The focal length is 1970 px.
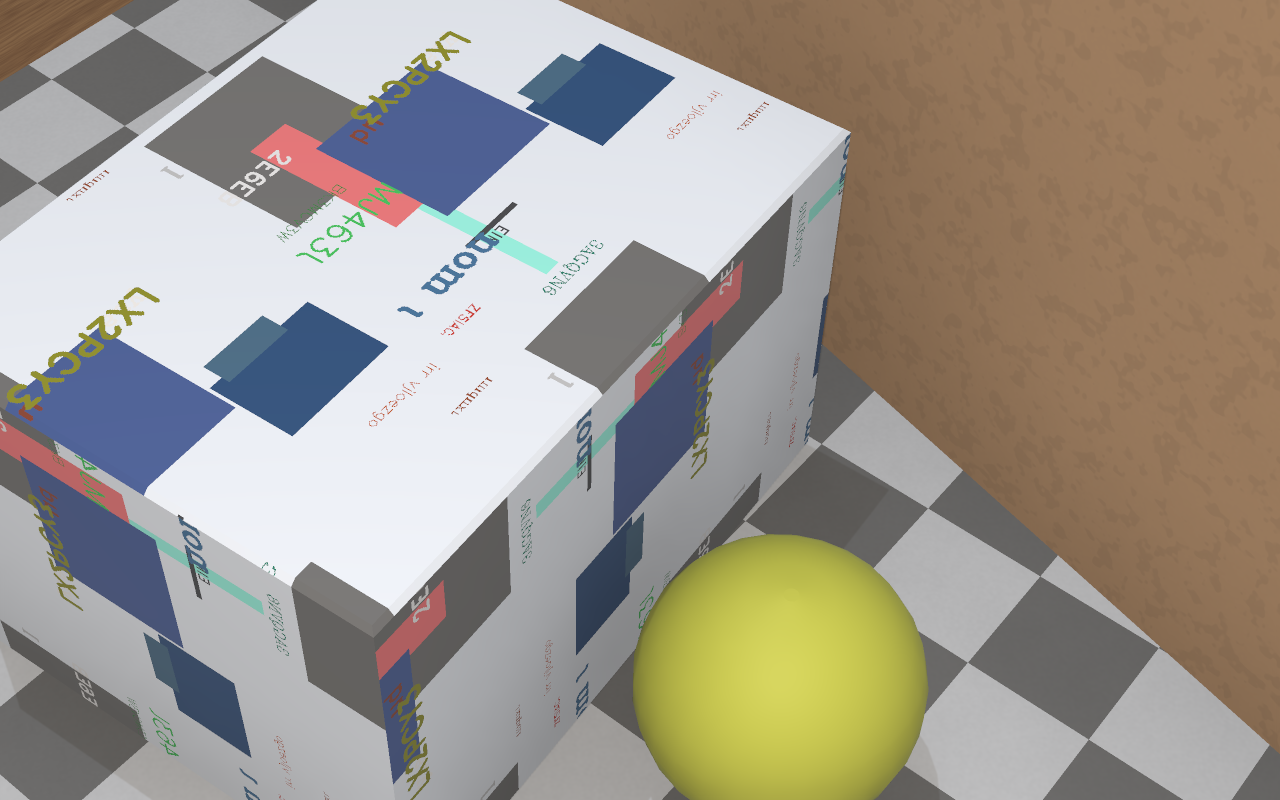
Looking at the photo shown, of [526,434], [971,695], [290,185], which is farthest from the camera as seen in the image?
[971,695]

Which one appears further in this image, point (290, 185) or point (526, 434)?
point (290, 185)

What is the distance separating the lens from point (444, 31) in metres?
0.28

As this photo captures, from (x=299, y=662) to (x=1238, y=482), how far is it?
126 mm

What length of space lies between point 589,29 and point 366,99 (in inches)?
1.36

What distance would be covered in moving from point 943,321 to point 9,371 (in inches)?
5.50

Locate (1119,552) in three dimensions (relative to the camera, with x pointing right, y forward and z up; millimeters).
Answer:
(71, 294, -23)

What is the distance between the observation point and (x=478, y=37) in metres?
0.28

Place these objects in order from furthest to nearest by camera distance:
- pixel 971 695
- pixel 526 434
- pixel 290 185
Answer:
pixel 971 695 > pixel 290 185 > pixel 526 434

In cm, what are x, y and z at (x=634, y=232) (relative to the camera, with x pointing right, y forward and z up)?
(-0.1, 25.5, 2.2)

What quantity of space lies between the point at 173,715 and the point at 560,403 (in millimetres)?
75

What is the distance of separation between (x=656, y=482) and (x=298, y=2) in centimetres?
17.0

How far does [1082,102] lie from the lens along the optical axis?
0.837ft

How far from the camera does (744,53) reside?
0.31m

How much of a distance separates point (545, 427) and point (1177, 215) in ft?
0.28

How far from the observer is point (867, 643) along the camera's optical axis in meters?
0.25

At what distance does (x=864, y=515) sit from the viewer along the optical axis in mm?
311

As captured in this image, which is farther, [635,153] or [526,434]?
[635,153]

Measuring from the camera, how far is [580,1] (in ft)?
1.15

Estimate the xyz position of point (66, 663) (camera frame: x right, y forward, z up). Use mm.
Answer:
(-81, 279, -37)

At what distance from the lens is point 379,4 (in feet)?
0.94

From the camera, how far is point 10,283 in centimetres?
24.6
